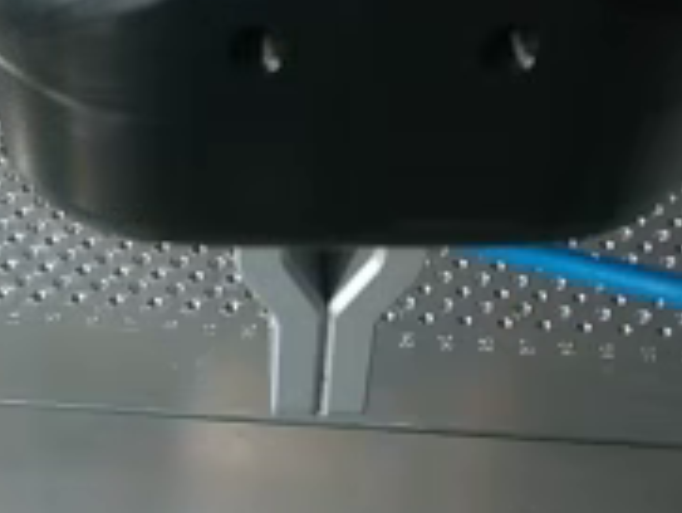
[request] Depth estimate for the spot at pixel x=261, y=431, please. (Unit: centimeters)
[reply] About 53.2cm
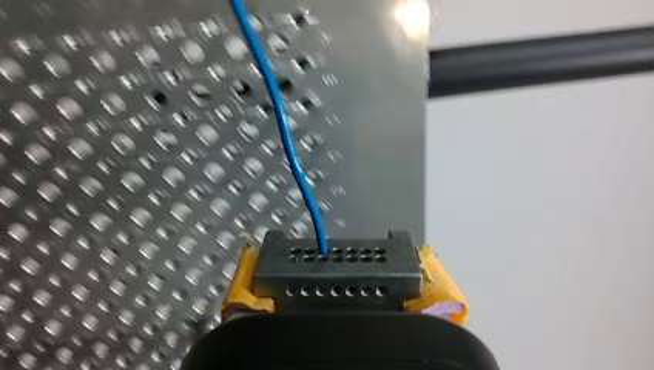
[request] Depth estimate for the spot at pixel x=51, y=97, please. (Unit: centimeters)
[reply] About 21.5cm
